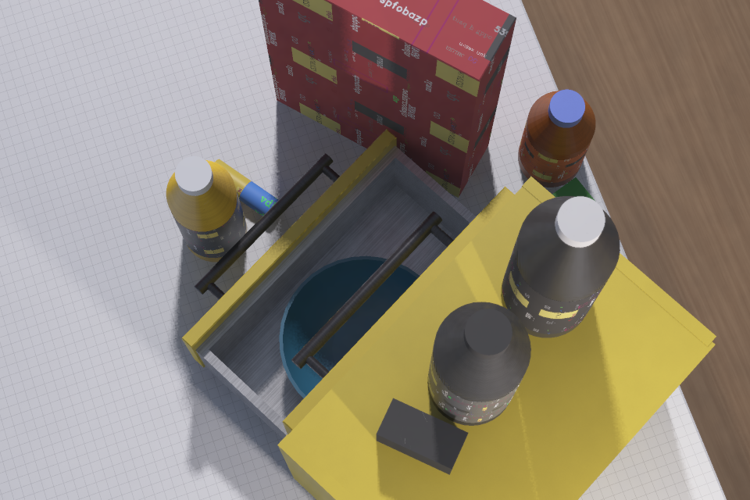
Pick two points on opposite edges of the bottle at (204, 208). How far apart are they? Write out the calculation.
True span ≈ 5.7 cm
Edges: (175, 222), (237, 193)
Apparent span = √((237 − 175)² + (222 − 193)²) = 68 px
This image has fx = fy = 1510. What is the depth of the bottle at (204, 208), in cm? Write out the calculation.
Distance from the camera = focal length × true span / apparent span = 1510 × 5.7 / 68 = 126.6 cm
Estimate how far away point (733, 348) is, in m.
2.009
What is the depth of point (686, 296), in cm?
202.8
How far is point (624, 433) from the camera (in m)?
1.124
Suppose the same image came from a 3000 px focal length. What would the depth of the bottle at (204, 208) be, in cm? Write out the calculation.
Distance from the camera = focal length × true span / apparent span = 3000 × 5.7 / 68 = 251.5 cm
